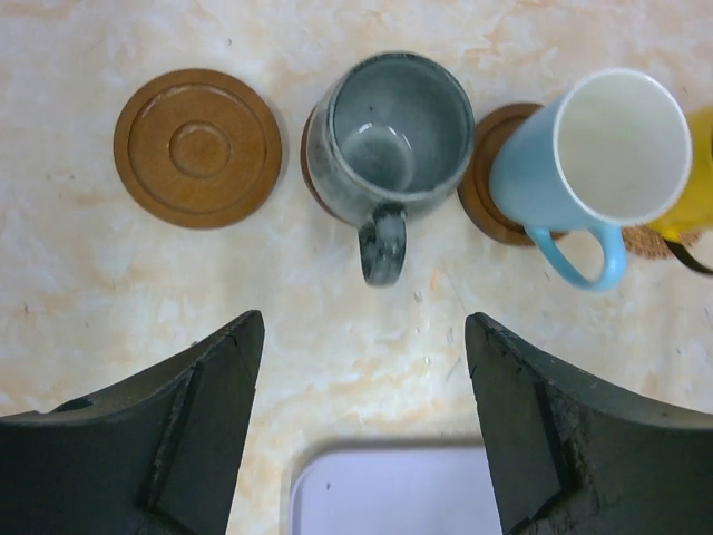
**Question:** Please tell me the depth of the blue handle @ <614, 256> as seen from the camera.
**Answer:** The scene depth at the blue handle @ <614, 256> is 9.1 in.

**Question:** Give me the depth of the grey-green cup @ <390, 123>.
**Answer:** Looking through the camera, the grey-green cup @ <390, 123> is about 12.0 in away.

**Question:** Range to the bare brown coaster @ <198, 147>?
**Answer:** The distance from the camera to the bare brown coaster @ <198, 147> comes out to 11.7 in.

